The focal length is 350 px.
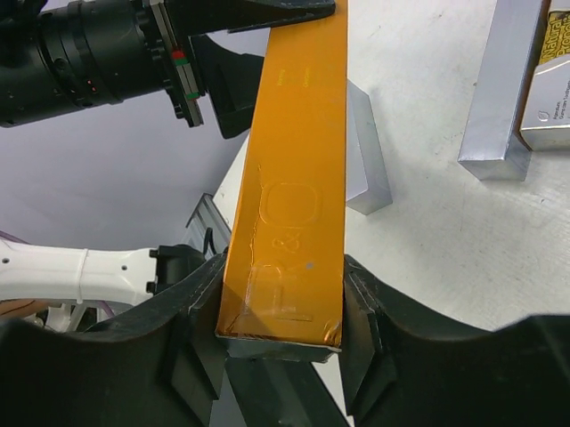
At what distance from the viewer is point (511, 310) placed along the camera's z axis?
0.269 m

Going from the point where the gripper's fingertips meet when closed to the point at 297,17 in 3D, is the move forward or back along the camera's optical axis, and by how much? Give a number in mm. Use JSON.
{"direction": "forward", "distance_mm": 29}

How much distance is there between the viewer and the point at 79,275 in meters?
0.408

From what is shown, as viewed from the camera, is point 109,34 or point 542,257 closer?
point 109,34

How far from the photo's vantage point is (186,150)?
2.323ft

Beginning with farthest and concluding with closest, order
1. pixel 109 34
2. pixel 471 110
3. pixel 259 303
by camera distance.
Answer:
pixel 471 110, pixel 109 34, pixel 259 303

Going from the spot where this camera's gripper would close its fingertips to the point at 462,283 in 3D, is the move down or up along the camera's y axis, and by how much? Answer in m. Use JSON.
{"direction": "down", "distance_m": 0.043}

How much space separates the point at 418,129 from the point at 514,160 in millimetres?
127

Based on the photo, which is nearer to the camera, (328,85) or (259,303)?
(259,303)

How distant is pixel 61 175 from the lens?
0.624m

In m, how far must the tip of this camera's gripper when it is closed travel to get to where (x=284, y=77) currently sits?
0.079

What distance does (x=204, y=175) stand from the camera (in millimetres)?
753

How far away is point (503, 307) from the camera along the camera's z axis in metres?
0.274

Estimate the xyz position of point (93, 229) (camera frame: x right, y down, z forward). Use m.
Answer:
(-0.381, 0.036, 0.702)

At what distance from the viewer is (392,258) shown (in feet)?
1.197

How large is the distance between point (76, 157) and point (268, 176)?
616mm

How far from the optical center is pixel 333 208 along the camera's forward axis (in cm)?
12.4

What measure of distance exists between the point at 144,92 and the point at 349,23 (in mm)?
443

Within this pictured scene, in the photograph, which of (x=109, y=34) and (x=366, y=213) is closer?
(x=109, y=34)

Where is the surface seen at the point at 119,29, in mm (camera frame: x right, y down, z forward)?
(-90, -101, 192)

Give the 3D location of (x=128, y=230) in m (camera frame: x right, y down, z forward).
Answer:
(-0.326, 0.039, 0.737)

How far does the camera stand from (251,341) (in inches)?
4.08

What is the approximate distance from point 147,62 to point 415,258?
0.285 m

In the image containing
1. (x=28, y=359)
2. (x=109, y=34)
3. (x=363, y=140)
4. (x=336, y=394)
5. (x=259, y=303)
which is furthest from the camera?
(x=363, y=140)

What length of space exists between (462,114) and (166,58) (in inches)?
11.61

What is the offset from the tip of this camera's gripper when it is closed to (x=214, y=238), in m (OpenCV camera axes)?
(-0.127, 0.032, 0.515)

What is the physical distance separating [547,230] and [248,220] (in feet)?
0.848
